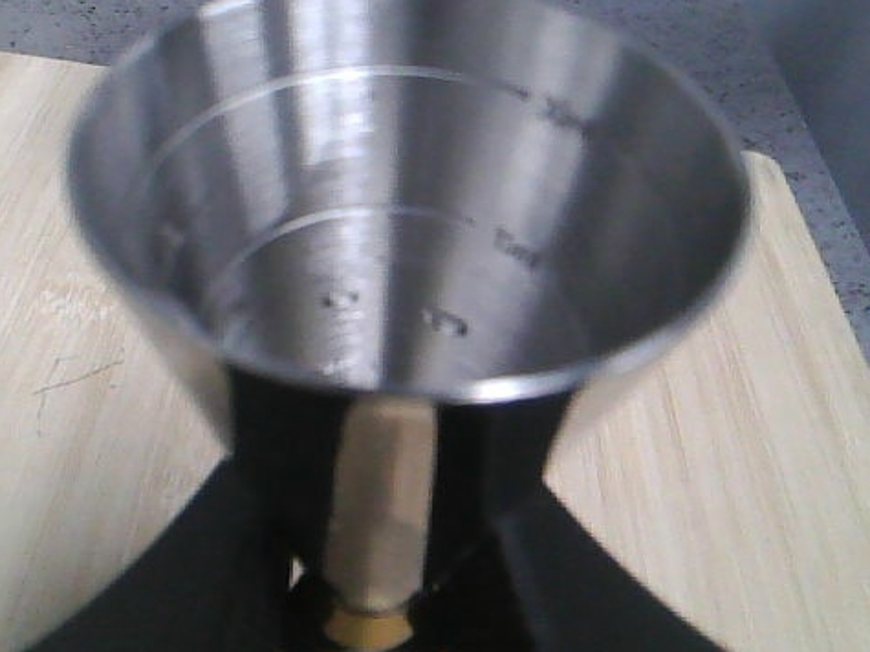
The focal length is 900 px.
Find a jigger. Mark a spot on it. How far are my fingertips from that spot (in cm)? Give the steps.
Where the fingertips would meet: at (371, 466), depth ≈ 11.6 cm
Jigger: at (424, 209), depth ≈ 10.1 cm
Forward = object depth - fingertip depth = 10.1 - 11.6 = -1.5 cm
Right of the fingertips ≈ 0.6 cm
Down from the fingertips ≈ -3.3 cm
Distance = sqrt(forward^2 + right^2 + down^2) = sqrt((-1.5)^2 + 0.6^2 + (-3.3)^2) = 3.7 cm
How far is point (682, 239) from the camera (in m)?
0.078
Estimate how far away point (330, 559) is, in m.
0.081
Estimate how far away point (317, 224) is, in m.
0.100
